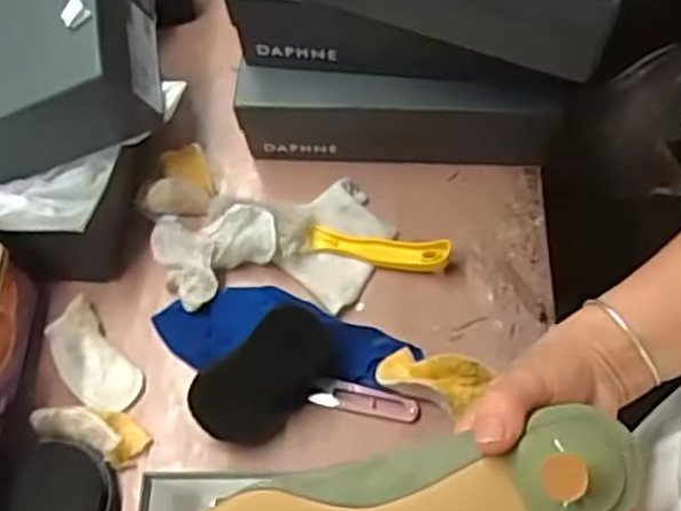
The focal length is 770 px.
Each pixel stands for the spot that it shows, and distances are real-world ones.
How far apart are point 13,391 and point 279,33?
38.6cm

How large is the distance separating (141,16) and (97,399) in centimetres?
33.8

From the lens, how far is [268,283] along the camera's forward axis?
28.94 inches

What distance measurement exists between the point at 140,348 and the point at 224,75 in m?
0.322

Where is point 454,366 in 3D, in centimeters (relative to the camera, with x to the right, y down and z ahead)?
(9.6, 9.3, 65.0)

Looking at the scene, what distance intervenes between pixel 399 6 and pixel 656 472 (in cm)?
37.0

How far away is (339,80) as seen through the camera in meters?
0.706

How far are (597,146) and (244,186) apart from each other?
0.573 m

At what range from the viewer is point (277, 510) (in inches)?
13.89

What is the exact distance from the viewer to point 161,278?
73.6cm

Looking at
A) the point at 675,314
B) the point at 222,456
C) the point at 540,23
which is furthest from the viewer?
the point at 222,456

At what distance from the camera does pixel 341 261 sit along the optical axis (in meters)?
0.720

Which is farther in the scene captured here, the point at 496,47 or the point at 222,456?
the point at 222,456

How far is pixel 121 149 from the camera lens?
69.0 cm

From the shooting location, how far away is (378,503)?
0.351 m

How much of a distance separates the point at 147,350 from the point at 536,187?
398mm

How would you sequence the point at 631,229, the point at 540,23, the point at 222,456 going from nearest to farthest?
the point at 540,23 → the point at 222,456 → the point at 631,229

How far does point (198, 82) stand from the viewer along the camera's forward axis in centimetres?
84.7

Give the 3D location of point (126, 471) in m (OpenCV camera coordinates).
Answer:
(-0.179, 0.181, 0.657)

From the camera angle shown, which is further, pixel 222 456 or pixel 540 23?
pixel 222 456

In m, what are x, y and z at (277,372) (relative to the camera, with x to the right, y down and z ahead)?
(-0.053, 0.098, 0.652)

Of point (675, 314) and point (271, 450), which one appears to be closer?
point (675, 314)

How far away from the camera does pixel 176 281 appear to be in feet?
2.322
